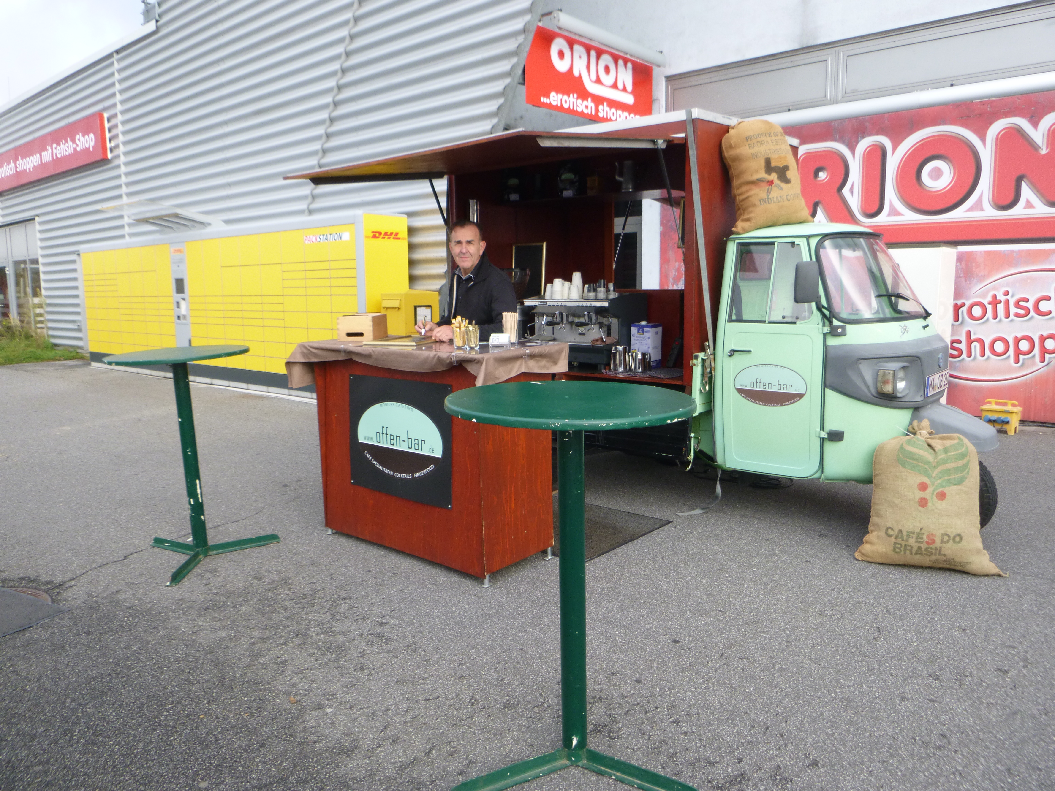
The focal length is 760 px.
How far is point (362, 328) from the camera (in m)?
4.579
